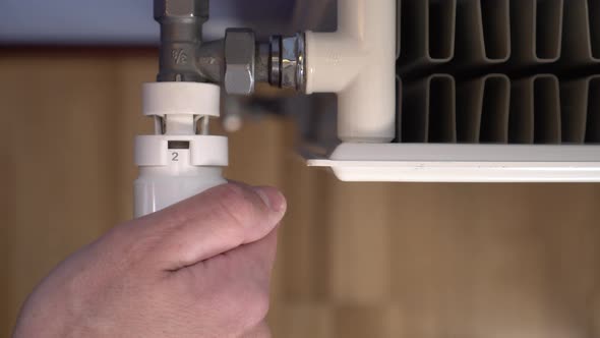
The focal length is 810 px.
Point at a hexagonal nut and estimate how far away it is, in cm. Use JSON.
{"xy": [239, 61], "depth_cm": 39.6}
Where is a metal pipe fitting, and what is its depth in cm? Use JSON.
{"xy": [288, 62], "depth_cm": 39.2}
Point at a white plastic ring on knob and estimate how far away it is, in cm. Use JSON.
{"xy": [180, 99], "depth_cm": 39.0}
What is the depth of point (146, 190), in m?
0.40
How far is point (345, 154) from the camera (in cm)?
37.5
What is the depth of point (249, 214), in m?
0.40
